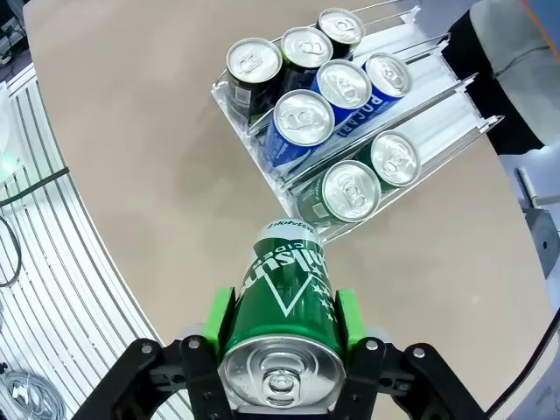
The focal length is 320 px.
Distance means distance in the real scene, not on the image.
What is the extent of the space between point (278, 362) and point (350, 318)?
0.04 metres

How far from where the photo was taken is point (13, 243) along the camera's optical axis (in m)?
0.45

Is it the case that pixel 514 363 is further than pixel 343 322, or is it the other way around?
pixel 514 363

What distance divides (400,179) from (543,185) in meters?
2.14

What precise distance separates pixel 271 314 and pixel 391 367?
46 millimetres

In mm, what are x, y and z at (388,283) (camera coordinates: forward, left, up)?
(401, -149, -90)

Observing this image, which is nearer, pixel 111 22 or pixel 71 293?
pixel 111 22

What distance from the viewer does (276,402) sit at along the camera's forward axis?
99 millimetres

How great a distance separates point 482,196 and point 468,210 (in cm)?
4.2

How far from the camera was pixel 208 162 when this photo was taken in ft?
1.25

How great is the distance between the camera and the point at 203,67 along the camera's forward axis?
39.1 cm

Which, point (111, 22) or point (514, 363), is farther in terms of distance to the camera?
point (514, 363)

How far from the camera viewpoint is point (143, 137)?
37.4 centimetres

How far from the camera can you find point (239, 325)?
109 mm

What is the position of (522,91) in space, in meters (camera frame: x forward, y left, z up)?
(0.415, -0.444, 0.226)

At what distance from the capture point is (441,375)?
0.08 m

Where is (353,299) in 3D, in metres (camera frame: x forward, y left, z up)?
(0.130, -0.032, -0.036)

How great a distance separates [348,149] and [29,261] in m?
0.58

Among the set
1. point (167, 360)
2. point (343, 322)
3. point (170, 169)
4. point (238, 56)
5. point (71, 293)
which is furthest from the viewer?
point (71, 293)

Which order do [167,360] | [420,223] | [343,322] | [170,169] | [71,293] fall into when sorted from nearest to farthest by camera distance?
[167,360], [343,322], [170,169], [420,223], [71,293]

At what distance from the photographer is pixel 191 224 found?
37.4cm

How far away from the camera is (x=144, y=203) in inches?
14.49

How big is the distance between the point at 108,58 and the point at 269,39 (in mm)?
239
